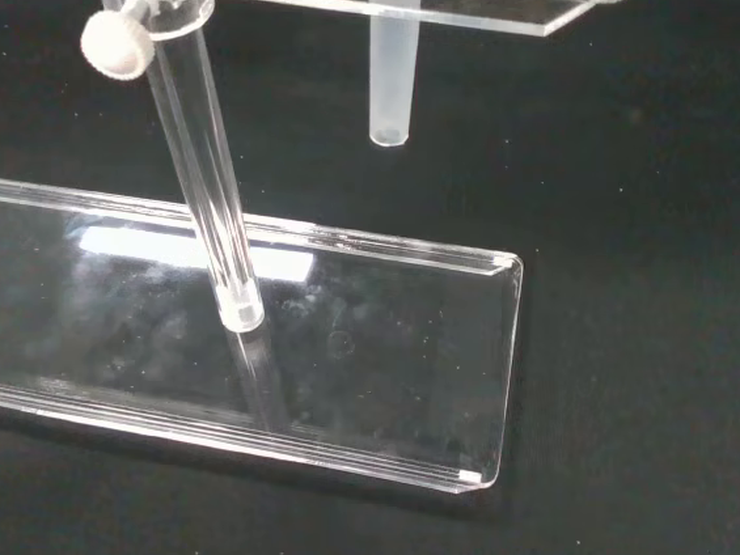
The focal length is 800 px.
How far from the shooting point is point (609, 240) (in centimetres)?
32.0

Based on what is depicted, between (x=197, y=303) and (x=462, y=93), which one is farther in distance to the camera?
(x=462, y=93)

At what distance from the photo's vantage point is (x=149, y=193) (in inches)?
13.43

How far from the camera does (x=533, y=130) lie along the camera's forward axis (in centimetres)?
35.9

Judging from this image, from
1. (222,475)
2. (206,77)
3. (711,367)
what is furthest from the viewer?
(711,367)

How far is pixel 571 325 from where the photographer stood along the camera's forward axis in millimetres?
297

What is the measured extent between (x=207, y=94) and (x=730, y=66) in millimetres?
280

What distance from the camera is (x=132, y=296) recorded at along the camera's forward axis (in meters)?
0.30

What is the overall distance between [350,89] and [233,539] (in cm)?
21.6

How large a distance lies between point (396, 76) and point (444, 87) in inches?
7.81

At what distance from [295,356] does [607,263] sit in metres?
0.13

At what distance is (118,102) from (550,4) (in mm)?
293

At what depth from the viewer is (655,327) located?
11.64 inches

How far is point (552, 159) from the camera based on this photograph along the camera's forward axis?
1.143 ft

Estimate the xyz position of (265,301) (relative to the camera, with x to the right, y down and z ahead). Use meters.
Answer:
(-0.040, 0.009, 0.302)

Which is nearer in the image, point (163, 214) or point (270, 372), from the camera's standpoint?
point (270, 372)

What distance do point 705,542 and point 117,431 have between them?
0.19m

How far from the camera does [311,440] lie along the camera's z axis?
269mm

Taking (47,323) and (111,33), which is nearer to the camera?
(111,33)

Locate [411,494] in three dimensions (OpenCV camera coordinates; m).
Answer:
(0.013, 0.070, 0.259)

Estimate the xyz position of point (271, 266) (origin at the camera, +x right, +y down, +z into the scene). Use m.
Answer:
(-0.038, -0.004, 0.312)

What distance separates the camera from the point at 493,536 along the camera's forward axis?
0.823 feet

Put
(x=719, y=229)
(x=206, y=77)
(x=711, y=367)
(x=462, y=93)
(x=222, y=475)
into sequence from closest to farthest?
1. (x=206, y=77)
2. (x=222, y=475)
3. (x=711, y=367)
4. (x=719, y=229)
5. (x=462, y=93)
